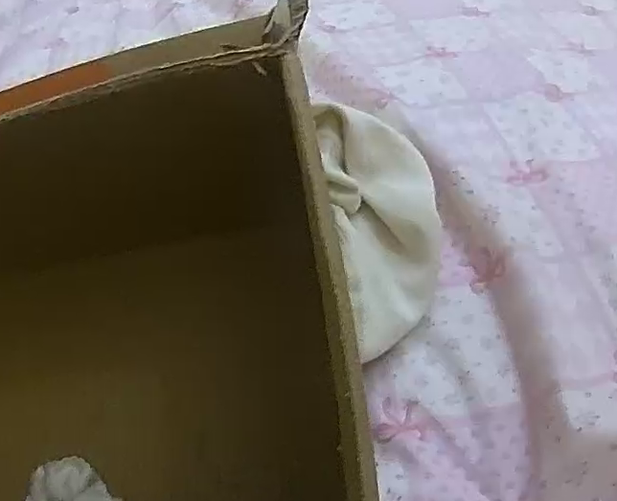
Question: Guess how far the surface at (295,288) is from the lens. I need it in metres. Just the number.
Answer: 0.239

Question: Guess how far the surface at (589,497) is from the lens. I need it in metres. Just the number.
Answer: 0.214

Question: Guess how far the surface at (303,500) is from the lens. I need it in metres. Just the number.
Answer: 0.205

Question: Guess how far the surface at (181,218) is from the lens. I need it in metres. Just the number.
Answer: 0.233

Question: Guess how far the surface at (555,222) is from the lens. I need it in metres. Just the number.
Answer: 0.301

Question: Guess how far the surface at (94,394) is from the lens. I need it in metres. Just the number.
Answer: 0.227

